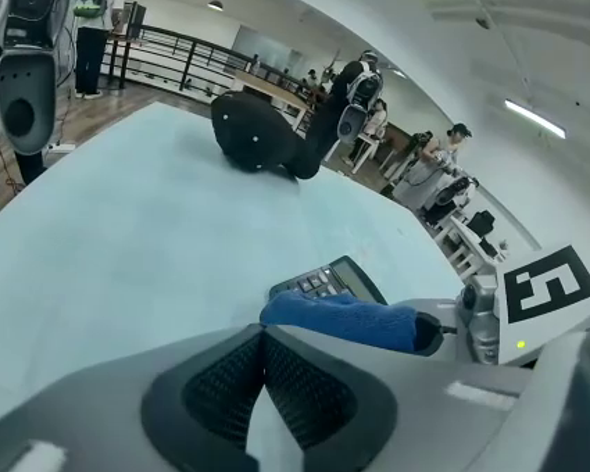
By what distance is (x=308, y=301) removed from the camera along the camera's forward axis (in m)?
0.188

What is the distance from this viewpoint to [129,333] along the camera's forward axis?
5.40 inches

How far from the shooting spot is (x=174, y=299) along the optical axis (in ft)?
0.597

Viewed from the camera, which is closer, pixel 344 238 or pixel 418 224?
pixel 344 238

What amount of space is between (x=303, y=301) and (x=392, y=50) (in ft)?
14.614

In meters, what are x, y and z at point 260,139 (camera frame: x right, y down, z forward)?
(-0.061, -0.180, 0.360)

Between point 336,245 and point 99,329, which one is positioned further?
point 336,245

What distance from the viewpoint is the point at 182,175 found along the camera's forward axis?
31.5 cm

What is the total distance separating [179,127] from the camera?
43.2cm

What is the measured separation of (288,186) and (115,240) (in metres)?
0.374

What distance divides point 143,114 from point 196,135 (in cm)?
15.5

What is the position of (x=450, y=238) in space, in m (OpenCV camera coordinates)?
(3.512, 0.088, 4.310)

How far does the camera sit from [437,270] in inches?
25.80

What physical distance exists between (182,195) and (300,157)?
277mm

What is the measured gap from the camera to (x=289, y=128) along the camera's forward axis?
38.7 centimetres

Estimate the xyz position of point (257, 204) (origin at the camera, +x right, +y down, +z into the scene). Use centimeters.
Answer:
(-6.7, -5.7, 36.9)

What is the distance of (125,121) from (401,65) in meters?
4.470

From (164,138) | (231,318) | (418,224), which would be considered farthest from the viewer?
(418,224)

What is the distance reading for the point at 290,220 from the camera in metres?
0.390

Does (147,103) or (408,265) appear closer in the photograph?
(408,265)

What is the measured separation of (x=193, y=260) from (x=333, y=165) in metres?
3.721

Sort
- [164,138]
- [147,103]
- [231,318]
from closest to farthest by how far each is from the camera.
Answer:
[231,318], [164,138], [147,103]

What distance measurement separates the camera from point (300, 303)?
0.628ft
